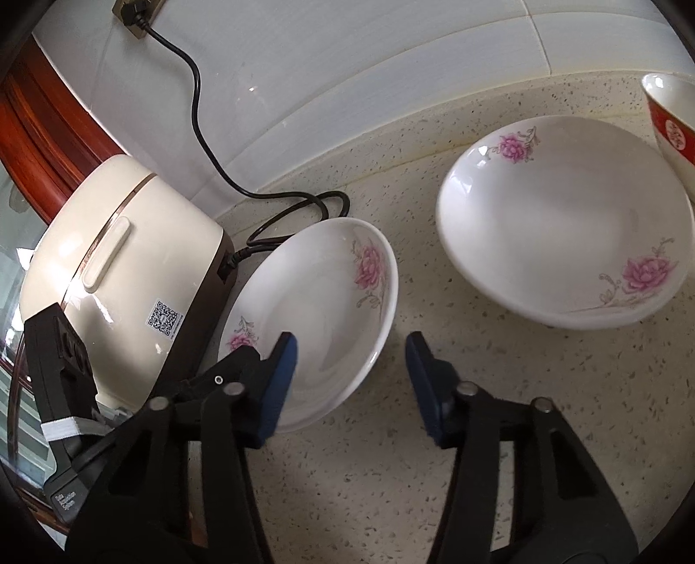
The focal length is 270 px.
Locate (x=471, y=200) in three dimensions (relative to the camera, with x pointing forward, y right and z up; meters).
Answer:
(0.143, 0.071, 0.043)

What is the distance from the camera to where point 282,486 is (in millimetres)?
114

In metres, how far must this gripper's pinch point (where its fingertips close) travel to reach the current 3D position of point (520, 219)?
0.12

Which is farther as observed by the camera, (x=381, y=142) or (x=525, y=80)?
(x=381, y=142)

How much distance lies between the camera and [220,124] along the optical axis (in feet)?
0.85

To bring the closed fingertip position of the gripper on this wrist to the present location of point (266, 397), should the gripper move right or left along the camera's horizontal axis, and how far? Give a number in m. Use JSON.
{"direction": "left", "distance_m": 0.029}

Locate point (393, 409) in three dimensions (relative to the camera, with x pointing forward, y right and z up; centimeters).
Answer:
(11.5, 2.0, -6.5)

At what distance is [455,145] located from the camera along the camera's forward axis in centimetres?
19.6

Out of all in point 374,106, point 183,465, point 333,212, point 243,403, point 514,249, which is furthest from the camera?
point 333,212

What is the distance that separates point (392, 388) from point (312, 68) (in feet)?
0.85

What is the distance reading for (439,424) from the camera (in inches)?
2.62

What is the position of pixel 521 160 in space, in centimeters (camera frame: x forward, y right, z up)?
(13.9, 11.2, 7.4)

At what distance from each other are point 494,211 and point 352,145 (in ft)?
0.52

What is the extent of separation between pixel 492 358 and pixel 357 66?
0.24 m

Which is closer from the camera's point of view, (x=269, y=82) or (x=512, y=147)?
(x=512, y=147)

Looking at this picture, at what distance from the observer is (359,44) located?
0.16 meters

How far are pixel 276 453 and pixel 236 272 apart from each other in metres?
0.22

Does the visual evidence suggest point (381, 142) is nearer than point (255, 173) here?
Yes

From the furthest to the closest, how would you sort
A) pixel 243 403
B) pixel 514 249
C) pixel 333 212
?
pixel 333 212 → pixel 514 249 → pixel 243 403

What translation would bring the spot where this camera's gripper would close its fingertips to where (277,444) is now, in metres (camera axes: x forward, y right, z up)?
(0.005, -0.045, -0.067)

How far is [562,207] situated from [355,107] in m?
0.19

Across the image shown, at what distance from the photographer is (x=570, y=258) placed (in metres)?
0.10

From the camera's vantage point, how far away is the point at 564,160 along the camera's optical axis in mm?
123

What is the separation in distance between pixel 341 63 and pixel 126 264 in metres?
0.26

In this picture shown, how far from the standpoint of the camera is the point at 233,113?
24.4 centimetres

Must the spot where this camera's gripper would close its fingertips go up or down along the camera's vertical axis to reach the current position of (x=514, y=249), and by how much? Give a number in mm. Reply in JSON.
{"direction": "up", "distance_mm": 50}

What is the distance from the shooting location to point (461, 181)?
14.6cm
